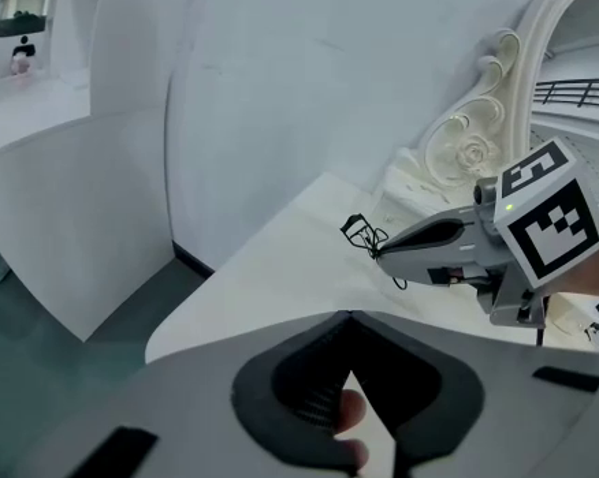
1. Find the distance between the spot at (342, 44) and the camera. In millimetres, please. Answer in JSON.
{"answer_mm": 293}
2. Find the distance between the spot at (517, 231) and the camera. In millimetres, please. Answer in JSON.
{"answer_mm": 79}
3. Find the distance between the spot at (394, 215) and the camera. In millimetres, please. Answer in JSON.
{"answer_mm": 291}
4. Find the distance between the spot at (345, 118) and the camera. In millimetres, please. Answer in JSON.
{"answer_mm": 375}
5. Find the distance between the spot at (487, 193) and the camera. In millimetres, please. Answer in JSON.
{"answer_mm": 120}
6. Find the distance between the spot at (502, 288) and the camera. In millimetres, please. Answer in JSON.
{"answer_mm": 107}
